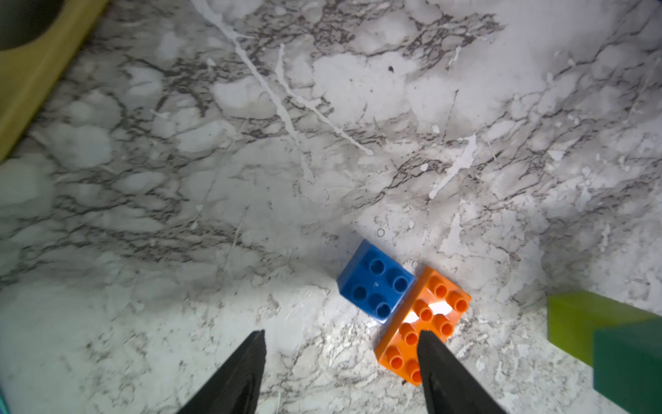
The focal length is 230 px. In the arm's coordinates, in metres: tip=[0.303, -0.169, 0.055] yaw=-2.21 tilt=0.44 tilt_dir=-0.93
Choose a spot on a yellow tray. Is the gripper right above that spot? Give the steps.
Yellow tray: pixel (79, 13)
Spot straight below the gripper: (328, 295)
Offset right in the picture ≈ -0.118 m
Offset up in the picture ≈ 0.137 m
Picture right, in the arm's axes = (cos(yaw), sin(yaw)) = (cos(-2.21), sin(-2.21)) = (-0.597, -0.803)
Picture up, in the arm's axes = (-sin(yaw), cos(yaw)) = (0.803, -0.597)
Move = offset right · picture right + offset up · picture up = -0.118 · (-0.597, -0.803) + 0.137 · (0.803, -0.597) = (0.180, 0.013) m
Target = tip + move = (0.303, -0.169) + (0.180, 0.013) = (0.483, -0.156) m
Length of the move = √(0.180² + 0.013²) = 0.180 m
Lined up (within 0.02 m)? 0.180 ≥ 0.02, so no
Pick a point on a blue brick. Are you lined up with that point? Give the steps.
Blue brick: pixel (373, 281)
Spot straight below the gripper: (328, 295)
Offset right in the picture ≈ 0.023 m
Offset up in the picture ≈ 0.014 m
Picture right, in the arm's axes = (cos(yaw), sin(yaw)) = (cos(-2.21), sin(-2.21)) = (-0.597, -0.803)
Picture up, in the arm's axes = (-sin(yaw), cos(yaw)) = (0.803, -0.597)
Move = offset right · picture right + offset up · picture up = 0.023 · (-0.597, -0.803) + 0.014 · (0.803, -0.597) = (-0.002, -0.027) m
Target = tip + move = (0.303, -0.169) + (-0.002, -0.027) = (0.301, -0.196) m
Length of the move = √((-0.002)² + (-0.027)²) = 0.027 m
Lined up (within 0.02 m)? 0.027 ≥ 0.02, so no
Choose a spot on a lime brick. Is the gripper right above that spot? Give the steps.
Lime brick: pixel (580, 312)
Spot straight below the gripper: (328, 295)
Offset right in the picture ≈ 0.152 m
Offset up in the picture ≈ -0.009 m
Picture right, in the arm's axes = (cos(yaw), sin(yaw)) = (cos(-2.21), sin(-2.21)) = (-0.597, -0.803)
Picture up, in the arm's axes = (-sin(yaw), cos(yaw)) = (0.803, -0.597)
Move = offset right · picture right + offset up · picture up = 0.152 · (-0.597, -0.803) + (-0.009) · (0.803, -0.597) = (-0.098, -0.117) m
Target = tip + move = (0.303, -0.169) + (-0.098, -0.117) = (0.205, -0.286) m
Length of the move = √((-0.098)² + (-0.117)²) = 0.153 m
Lined up (within 0.02 m)? 0.153 ≥ 0.02, so no
